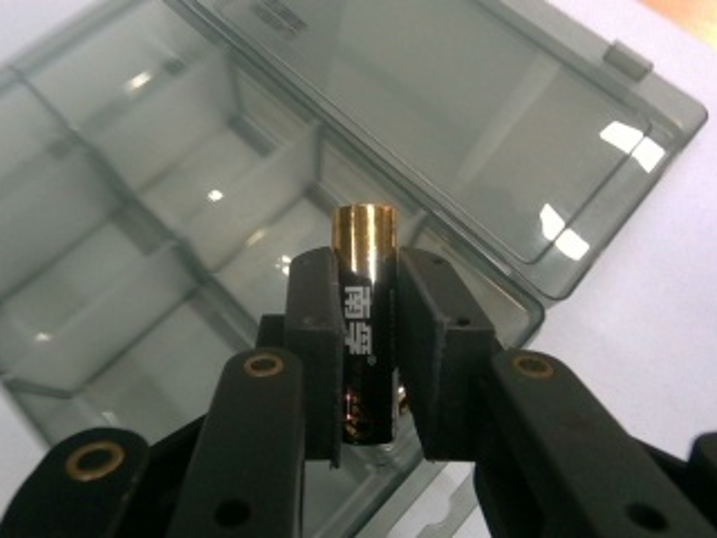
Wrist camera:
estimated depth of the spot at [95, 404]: 167 millimetres
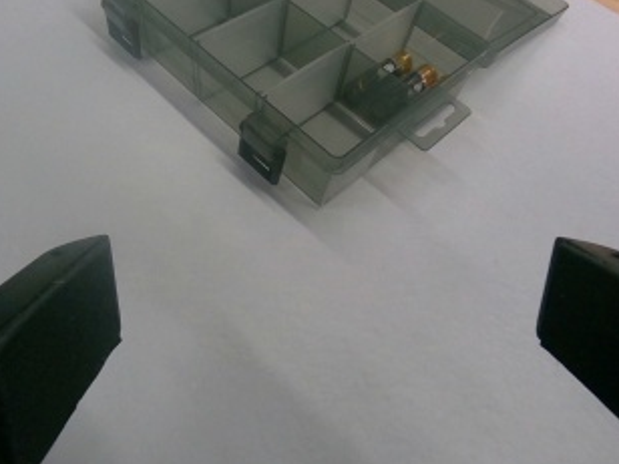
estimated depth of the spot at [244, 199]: 220 millimetres
